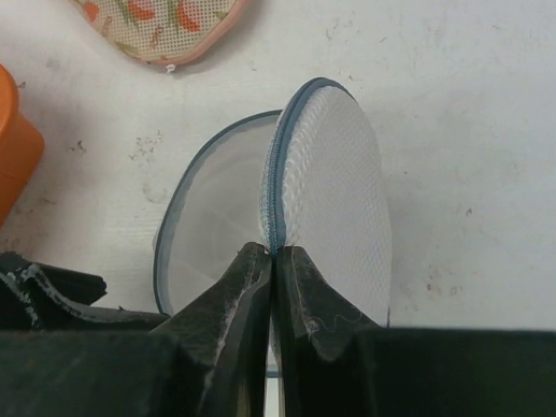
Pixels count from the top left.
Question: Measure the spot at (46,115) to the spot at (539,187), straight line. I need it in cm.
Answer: 46.8 cm

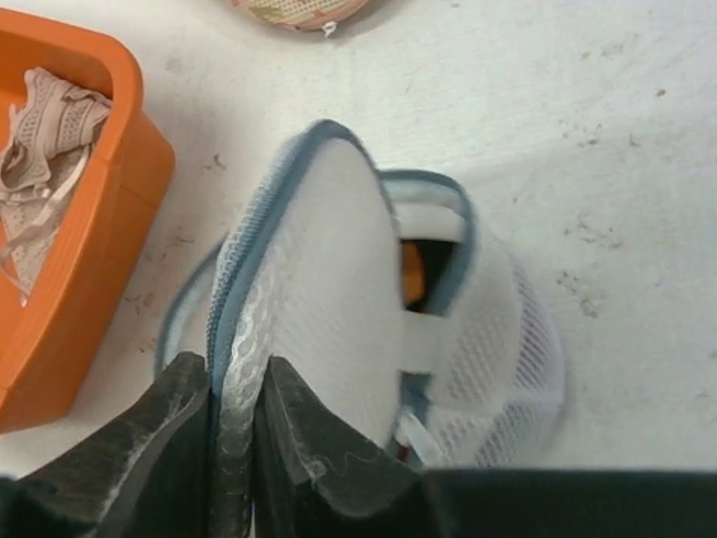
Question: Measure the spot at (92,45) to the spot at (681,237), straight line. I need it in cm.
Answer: 33.8 cm

